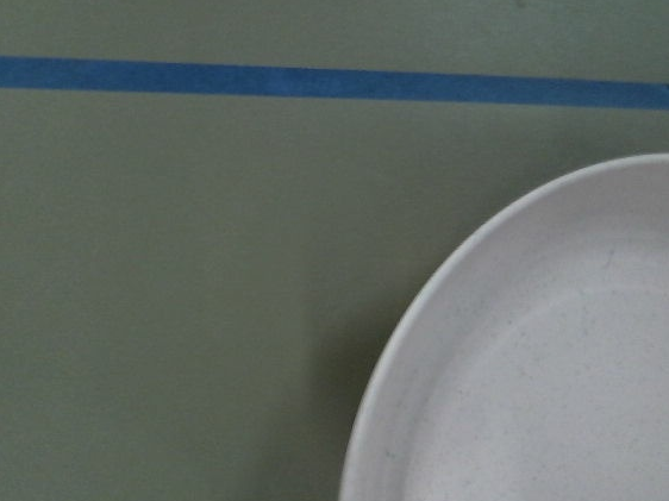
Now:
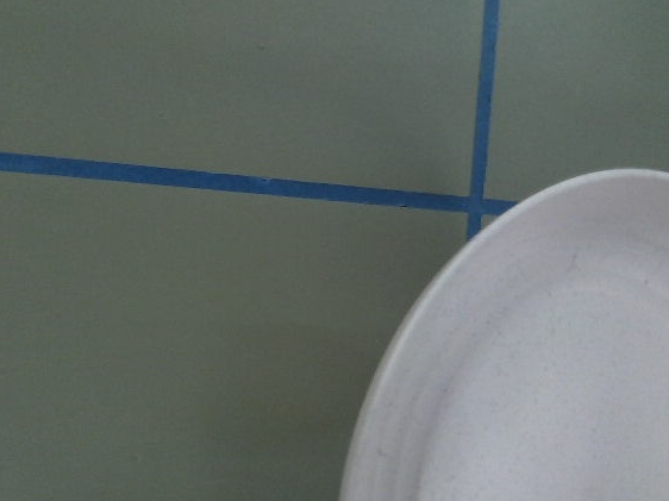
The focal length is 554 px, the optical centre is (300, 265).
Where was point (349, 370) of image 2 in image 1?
out of view
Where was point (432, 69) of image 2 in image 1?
out of view
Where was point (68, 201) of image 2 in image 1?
[399, 141]
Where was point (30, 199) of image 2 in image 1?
[342, 141]
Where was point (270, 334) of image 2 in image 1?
out of view
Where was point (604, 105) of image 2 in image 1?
out of view
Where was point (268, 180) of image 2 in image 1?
out of view
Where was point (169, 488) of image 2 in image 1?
out of view
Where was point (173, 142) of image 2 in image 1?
[543, 37]
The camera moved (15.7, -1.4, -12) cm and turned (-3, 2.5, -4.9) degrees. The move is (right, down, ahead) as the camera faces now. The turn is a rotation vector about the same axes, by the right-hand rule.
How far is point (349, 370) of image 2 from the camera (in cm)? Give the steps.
Same point in image 1: out of view, so can't triangulate
Estimated depth ≈ 33.8 cm
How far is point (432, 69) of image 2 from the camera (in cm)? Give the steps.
Same point in image 1: out of view, so can't triangulate
Estimated depth ≈ 34.5 cm
